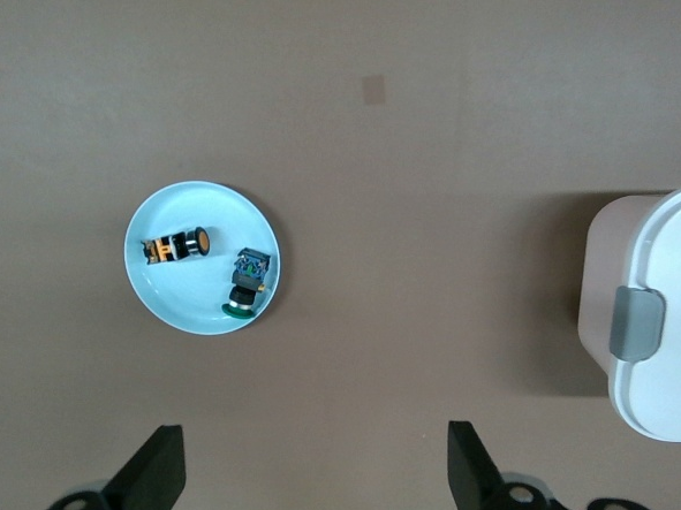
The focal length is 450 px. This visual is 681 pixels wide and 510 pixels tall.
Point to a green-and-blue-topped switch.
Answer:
(249,283)

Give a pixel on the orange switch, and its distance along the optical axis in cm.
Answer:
(178,245), 50.3 cm

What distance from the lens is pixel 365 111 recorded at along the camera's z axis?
0.49m

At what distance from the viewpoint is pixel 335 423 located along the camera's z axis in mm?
578

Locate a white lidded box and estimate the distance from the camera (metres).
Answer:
(666, 316), 0.370 metres

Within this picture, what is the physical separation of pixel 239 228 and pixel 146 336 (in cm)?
19.0

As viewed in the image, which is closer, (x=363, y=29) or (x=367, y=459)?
(x=363, y=29)

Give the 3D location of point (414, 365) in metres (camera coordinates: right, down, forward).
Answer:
(0.092, 0.138, 0.554)

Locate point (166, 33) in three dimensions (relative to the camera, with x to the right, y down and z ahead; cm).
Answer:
(-18.8, -23.9, 48.6)

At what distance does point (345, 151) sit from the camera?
0.50 m

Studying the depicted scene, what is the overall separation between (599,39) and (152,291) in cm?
57.4

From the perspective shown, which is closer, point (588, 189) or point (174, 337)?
point (588, 189)

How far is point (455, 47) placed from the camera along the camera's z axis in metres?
0.47

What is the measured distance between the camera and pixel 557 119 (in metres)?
0.48

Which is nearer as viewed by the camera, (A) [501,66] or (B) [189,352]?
(A) [501,66]

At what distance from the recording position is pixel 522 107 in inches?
18.92

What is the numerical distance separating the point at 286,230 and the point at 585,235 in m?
0.35

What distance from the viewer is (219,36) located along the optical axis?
483 millimetres

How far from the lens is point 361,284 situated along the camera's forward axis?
0.54 metres

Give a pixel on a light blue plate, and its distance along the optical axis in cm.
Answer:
(182, 304), 55.1 cm

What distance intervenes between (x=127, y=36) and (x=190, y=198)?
18.5 centimetres
